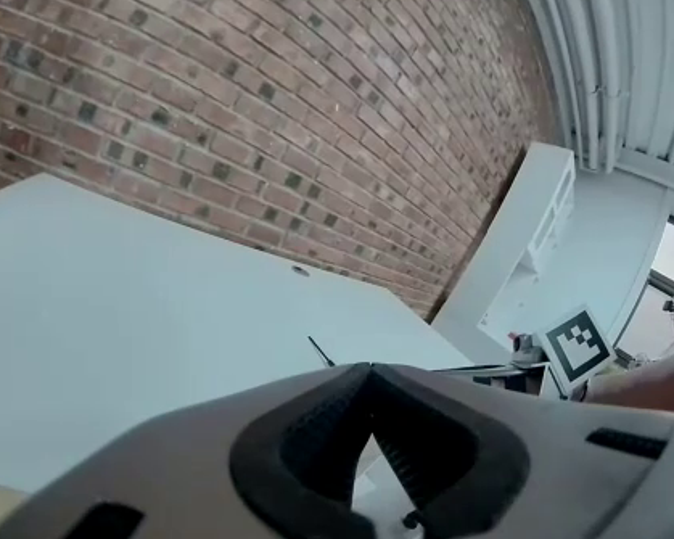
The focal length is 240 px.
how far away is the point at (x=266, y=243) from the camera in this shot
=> Approximately 0.751 metres
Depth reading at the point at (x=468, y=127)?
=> Approximately 0.896 metres
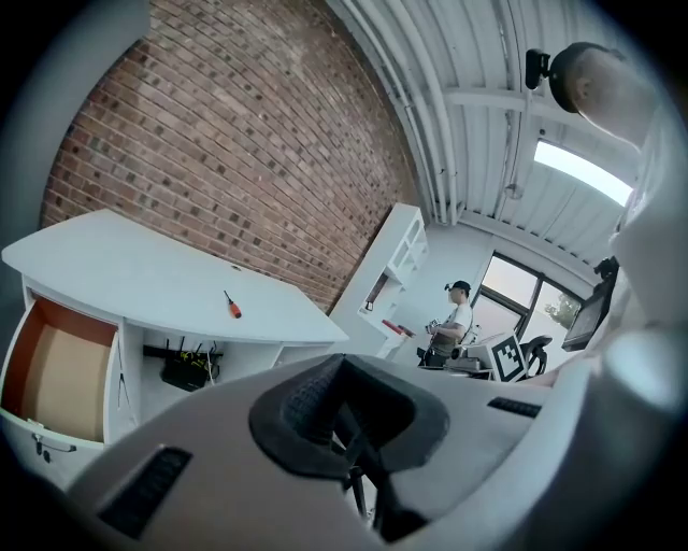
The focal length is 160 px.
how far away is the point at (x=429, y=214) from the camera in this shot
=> Approximately 2.557 metres
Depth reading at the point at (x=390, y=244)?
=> Approximately 1.485 metres
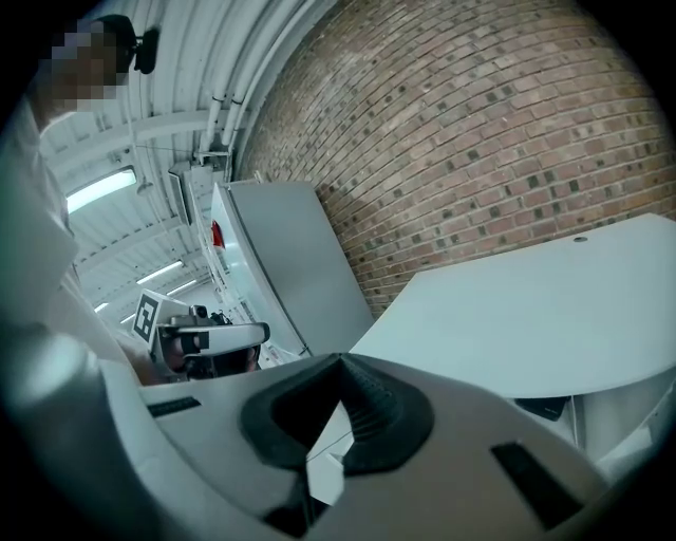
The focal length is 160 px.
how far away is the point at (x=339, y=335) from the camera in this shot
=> Approximately 0.843 metres
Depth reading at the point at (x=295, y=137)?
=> Approximately 0.917 metres
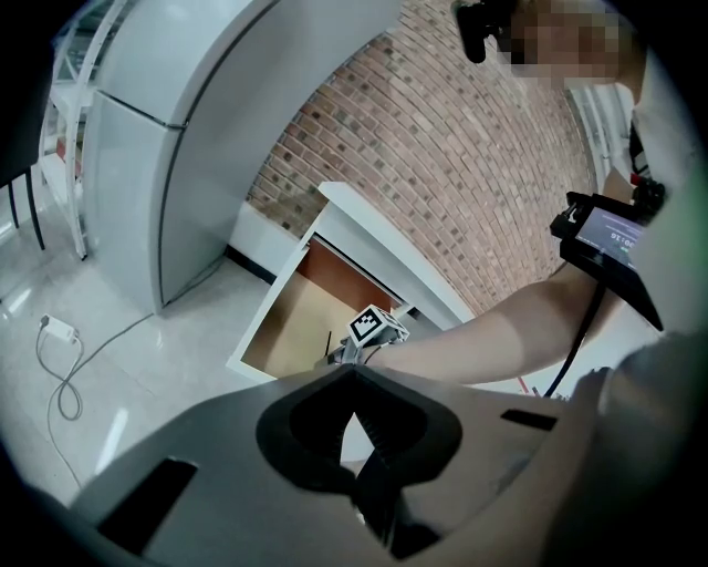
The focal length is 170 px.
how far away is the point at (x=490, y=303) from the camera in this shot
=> Approximately 1.182 metres
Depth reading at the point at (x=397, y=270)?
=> Approximately 0.370 metres
